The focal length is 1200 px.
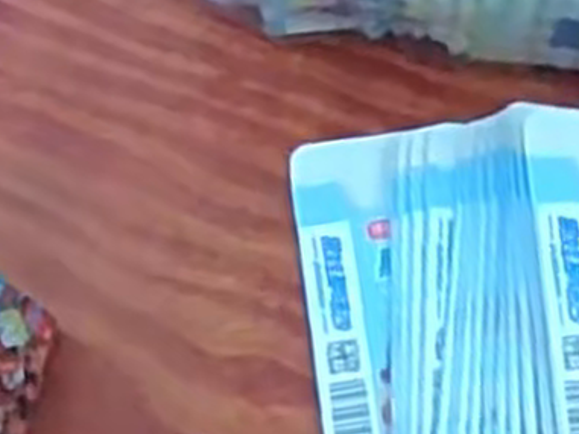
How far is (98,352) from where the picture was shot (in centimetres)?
42.5

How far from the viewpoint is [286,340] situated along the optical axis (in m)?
0.416

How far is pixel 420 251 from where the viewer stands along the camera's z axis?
41.1 cm

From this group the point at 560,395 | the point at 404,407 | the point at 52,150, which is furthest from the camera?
the point at 52,150

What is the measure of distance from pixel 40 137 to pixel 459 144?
156 mm

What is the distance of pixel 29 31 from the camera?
1.526 feet

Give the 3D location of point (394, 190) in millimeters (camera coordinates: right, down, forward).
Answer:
(37, -9, 424)

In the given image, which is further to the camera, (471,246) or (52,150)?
(52,150)

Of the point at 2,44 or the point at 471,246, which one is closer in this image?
the point at 471,246

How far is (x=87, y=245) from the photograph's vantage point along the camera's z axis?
1.435 ft

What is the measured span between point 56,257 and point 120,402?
0.058 m

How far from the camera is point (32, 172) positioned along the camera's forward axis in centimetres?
44.9

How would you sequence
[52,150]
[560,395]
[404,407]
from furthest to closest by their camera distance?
[52,150] > [404,407] > [560,395]

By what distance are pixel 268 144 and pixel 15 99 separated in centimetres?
9.6

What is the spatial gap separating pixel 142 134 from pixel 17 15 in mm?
68

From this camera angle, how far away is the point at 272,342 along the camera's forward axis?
1.366 feet

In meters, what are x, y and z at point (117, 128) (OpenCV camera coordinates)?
(-0.063, -0.033, 0.452)

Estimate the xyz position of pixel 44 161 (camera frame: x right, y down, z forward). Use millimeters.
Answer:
(-89, -20, 450)

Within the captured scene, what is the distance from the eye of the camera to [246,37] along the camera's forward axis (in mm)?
454

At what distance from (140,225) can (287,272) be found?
0.057 m

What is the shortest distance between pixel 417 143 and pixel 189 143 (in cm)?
8.5

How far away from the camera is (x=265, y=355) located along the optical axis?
414mm
